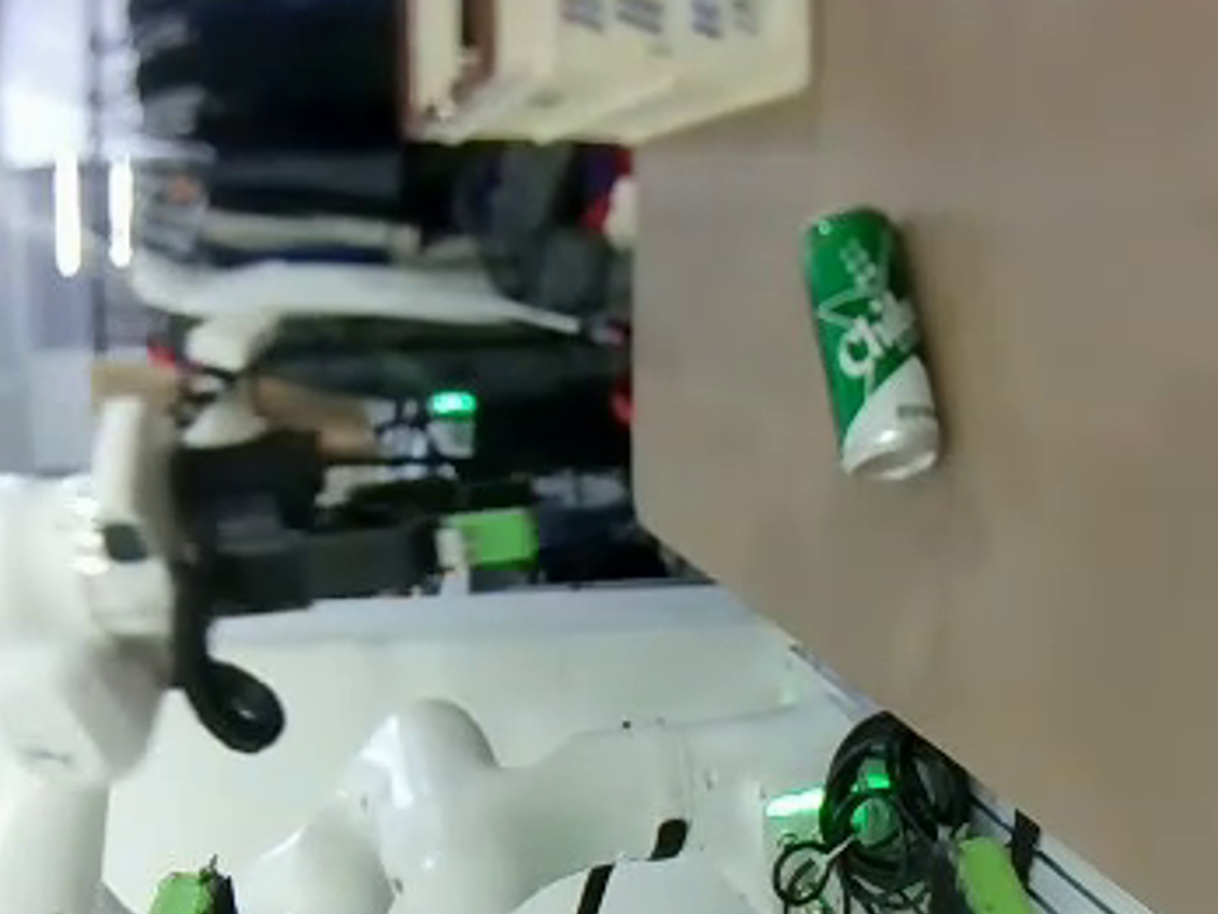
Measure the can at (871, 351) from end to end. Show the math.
True size ~ 14.1 cm
Edge pixels: (844, 213), (898, 481)
Apparent size = sqrt((898 - 844)**2 + (481 - 213)**2) = 273 px
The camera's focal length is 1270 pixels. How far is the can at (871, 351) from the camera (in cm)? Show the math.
Depth = focal length * true size / apparent size = 1270 * 14.1 / 273 = 65.6 cm
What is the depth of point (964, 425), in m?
0.603
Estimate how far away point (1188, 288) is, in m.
0.434
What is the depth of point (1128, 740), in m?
0.477
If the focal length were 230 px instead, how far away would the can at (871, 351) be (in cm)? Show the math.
Depth = focal length * true size / apparent size = 230 * 14.1 / 273 = 11.9 cm
